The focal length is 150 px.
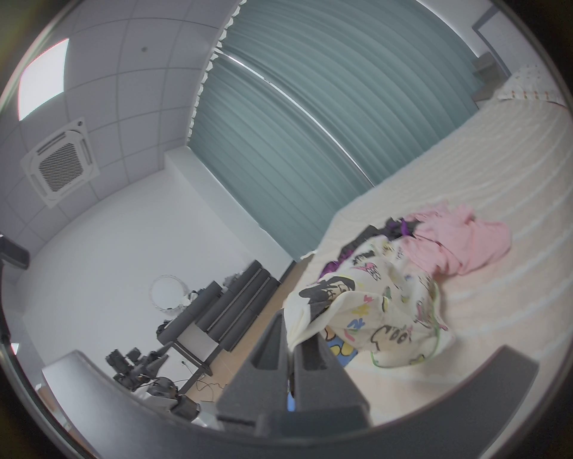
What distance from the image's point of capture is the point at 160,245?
1841 mm

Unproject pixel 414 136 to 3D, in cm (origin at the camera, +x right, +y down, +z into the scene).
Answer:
(105.5, -77.2, 91.3)

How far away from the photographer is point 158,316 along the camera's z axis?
1464mm

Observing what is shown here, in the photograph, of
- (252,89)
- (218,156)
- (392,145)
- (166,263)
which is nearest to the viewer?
(392,145)

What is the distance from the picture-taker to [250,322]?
1.746 meters

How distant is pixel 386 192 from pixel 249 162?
65.79 inches

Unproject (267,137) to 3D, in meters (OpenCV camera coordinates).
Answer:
(-0.216, -1.047, 1.591)

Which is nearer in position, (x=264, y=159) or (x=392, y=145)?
(x=392, y=145)

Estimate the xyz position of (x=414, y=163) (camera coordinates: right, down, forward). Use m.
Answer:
(0.839, -0.434, 0.784)

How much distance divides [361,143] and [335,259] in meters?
1.117

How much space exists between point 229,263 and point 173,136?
2299 millimetres

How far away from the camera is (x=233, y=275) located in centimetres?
203.0

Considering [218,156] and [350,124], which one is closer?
[350,124]

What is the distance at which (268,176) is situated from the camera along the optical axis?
1.892 metres

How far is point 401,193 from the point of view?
66.1 centimetres

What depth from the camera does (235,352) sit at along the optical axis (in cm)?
145.8

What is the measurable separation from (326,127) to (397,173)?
2.515 ft

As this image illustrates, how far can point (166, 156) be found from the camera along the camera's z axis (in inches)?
81.03

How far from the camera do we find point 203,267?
6.839ft

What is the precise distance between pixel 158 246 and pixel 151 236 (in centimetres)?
20.4

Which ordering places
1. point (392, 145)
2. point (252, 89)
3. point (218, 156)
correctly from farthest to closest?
point (218, 156)
point (252, 89)
point (392, 145)

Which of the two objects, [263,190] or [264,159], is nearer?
[264,159]

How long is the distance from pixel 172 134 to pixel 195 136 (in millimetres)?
374
